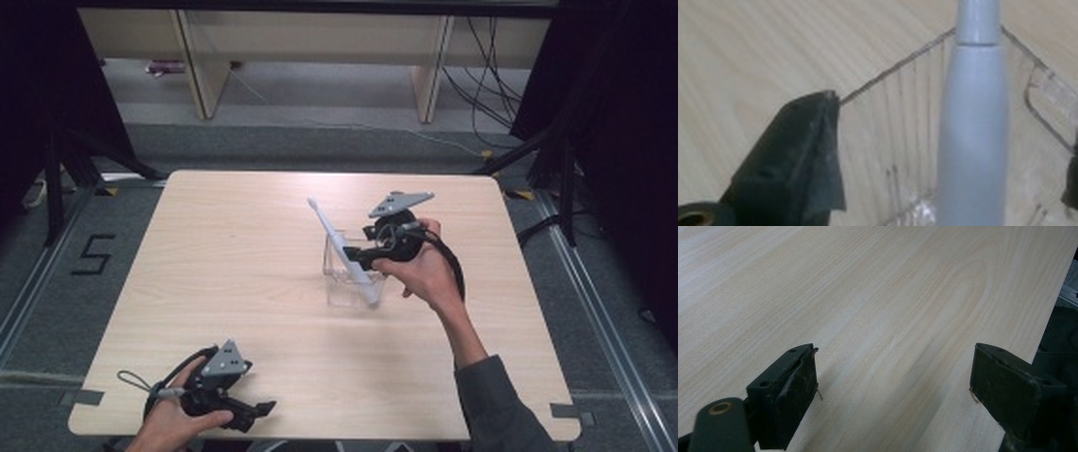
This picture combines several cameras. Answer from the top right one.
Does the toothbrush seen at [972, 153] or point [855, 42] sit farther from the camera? Point [855, 42].
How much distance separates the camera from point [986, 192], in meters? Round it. 0.16 meters.
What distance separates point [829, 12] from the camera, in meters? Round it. 0.34 meters.
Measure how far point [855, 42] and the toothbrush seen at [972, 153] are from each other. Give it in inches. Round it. 7 inches.
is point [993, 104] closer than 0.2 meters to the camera Yes.
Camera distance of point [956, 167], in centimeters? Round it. 16 centimeters.
